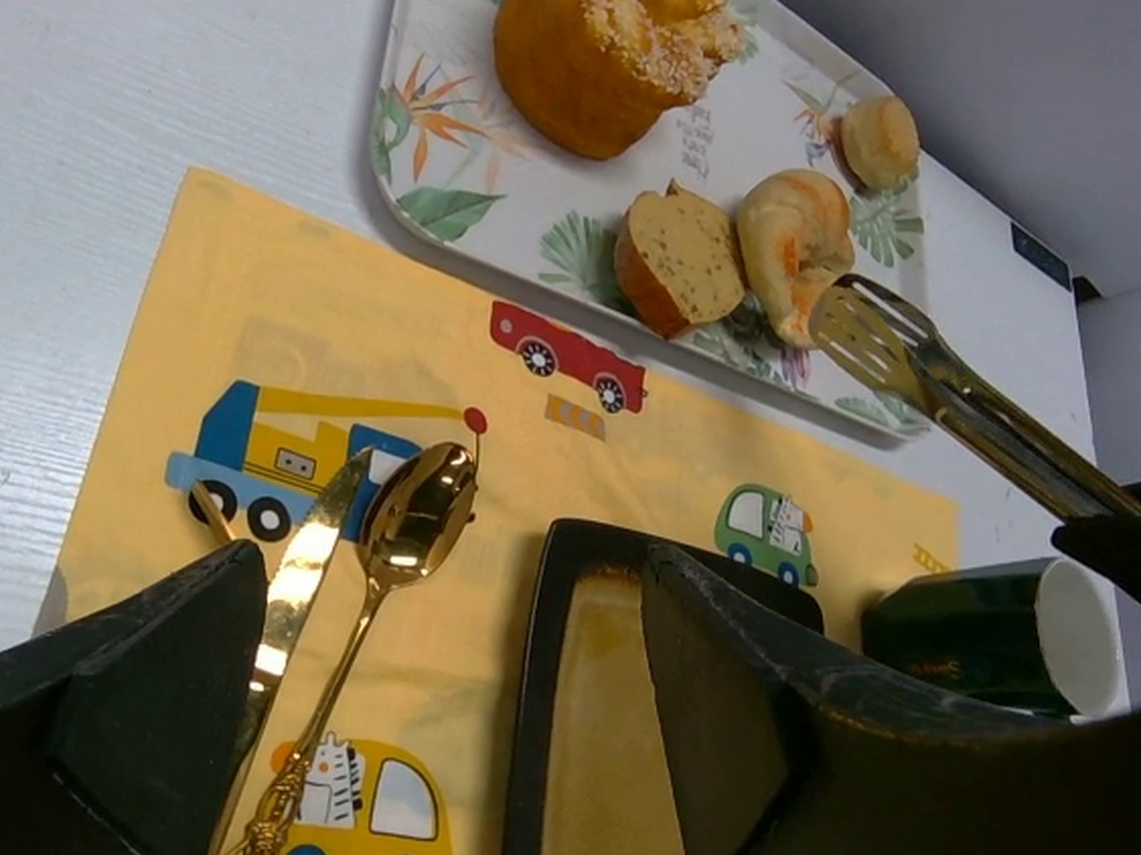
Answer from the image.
**Question:** If this photo were flipped upside down, would the green mug appear above the round bun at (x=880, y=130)?
**Answer:** yes

**Question:** Would it be wrong to say the round bun is in the left half of the picture?
**Answer:** yes

**Question:** A curtain is lowered over the photo from its top edge. Which of the green mug or the round bun gets covered first?
**Answer:** the round bun

